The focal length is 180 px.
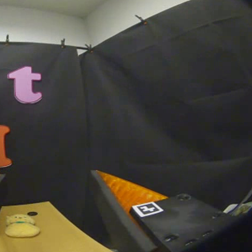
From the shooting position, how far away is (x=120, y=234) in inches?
3.22

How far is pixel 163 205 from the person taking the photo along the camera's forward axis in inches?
3.61

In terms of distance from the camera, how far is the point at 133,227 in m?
0.076

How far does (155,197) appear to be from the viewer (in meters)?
0.109

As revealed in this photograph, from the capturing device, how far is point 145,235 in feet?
0.228

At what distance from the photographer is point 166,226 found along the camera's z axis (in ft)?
0.234

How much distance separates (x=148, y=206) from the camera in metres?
0.090
